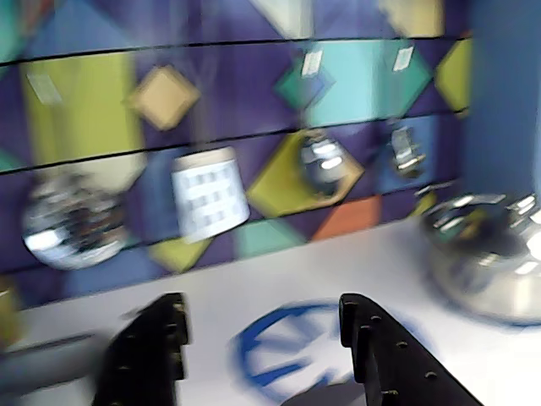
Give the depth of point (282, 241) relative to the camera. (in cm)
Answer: 38.2 centimeters
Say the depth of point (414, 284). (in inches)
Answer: 13.3 inches
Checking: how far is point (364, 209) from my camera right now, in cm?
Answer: 41.0 centimeters
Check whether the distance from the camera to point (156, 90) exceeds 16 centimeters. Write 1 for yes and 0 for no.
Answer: 1
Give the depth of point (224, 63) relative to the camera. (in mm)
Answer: 323 millimeters
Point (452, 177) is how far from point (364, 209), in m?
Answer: 0.090 meters
